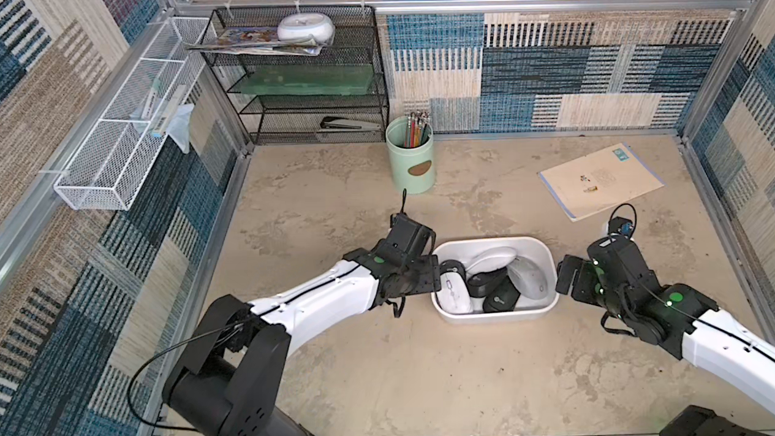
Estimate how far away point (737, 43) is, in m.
1.033
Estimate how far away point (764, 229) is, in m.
0.981
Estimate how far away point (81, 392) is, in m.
0.716
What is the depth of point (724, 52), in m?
1.042
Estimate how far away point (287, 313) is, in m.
0.499
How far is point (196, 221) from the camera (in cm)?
104.9
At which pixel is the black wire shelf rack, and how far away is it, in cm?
(303, 74), 109.6 cm
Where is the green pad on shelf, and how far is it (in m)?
(258, 80), 1.007 m
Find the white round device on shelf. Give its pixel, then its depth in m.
(301, 27), 0.912 m
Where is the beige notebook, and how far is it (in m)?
(585, 186), 1.122 m
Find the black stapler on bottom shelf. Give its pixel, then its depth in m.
(329, 122), 1.117 m
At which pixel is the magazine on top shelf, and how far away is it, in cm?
(233, 39), 92.9 cm
